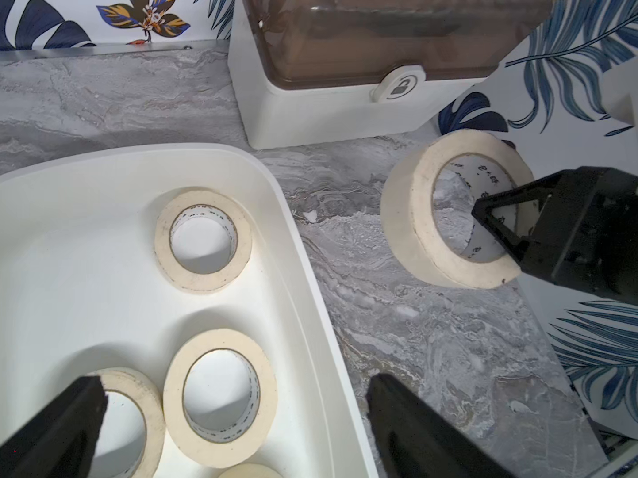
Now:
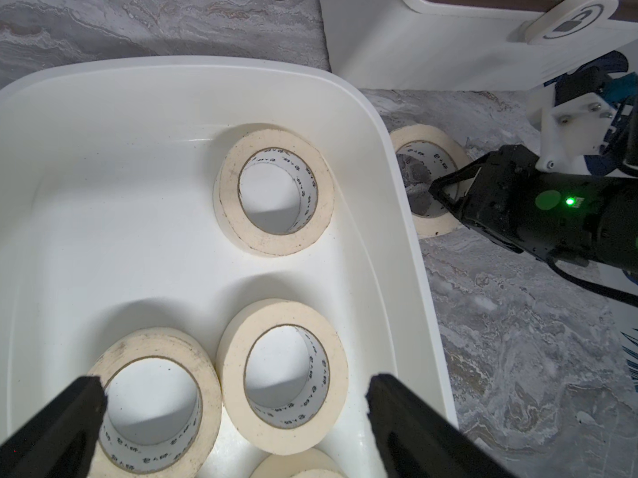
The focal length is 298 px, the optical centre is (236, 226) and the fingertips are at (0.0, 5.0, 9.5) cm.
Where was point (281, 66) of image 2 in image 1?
[190, 146]
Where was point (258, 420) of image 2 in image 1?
[197, 437]
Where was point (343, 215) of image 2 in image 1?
[264, 250]
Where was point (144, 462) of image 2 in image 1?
out of view
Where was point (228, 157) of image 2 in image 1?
[160, 217]
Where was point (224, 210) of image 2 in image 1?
[158, 260]
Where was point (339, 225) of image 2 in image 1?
[262, 260]
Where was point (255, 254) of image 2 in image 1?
[191, 293]
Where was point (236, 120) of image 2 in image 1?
[168, 187]
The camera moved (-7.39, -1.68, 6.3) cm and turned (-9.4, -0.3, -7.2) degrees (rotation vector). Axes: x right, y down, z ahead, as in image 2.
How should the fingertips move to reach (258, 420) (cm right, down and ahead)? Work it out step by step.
Same point in image 1: (197, 437)
Lens distortion: small
With the camera's turn undone = (197, 437) rotated by (9.4, 0.3, 7.2) degrees = (181, 365)
Parallax in x = 181 - 258 = -77 px
Pixels from centre = 181 - 236 = -55 px
Depth = (focal length * move right - pixels from centre * move ahead) / parallax = (298 * (-7.39) - (-55) * 6.3) / (-77) = (-2202.22 - (-346.5)) / (-77) = -1855.72 / (-77) = 24.1 cm
Right of the camera ~ 1.8 cm
Down from the camera ~ 14.8 cm
Offset = (right, down, depth) - fingertips = (1.8, 14.8, 24.1) - (0.0, 5.0, 9.5) = (1.8, 9.8, 14.6) cm
Would the fingertips close on that exact spot? no
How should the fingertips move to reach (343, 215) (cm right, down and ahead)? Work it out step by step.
Same point in image 1: (264, 250)
Lens distortion: small
With the camera's turn undone = (264, 250) rotated by (9.4, 0.3, 7.2) degrees = (265, 205)
Parallax in x = 265 - 343 = -78 px
Pixels from centre = 265 - 236 = 29 px
Depth = (focal length * move right - pixels from centre * move ahead) / parallax = (298 * (-7.39) - 29 * 6.3) / (-78) = (-2202.22 - 182.7) / (-78) = -2384.92 / (-78) = 30.6 cm
Right of the camera = (x - centre x) * depth / focal length = (343 - 236) * 30.6 / 298 = 11.0 cm
Down from the camera = (y - centre y) * depth / focal length = (215 - 226) * 30.6 / 298 = -1.1 cm
Offset = (right, down, depth) - fingertips = (11.0, -1.1, 30.6) - (0.0, 5.0, 9.5) = (11.0, -6.1, 21.1) cm
Would the fingertips close on that exact spot? no
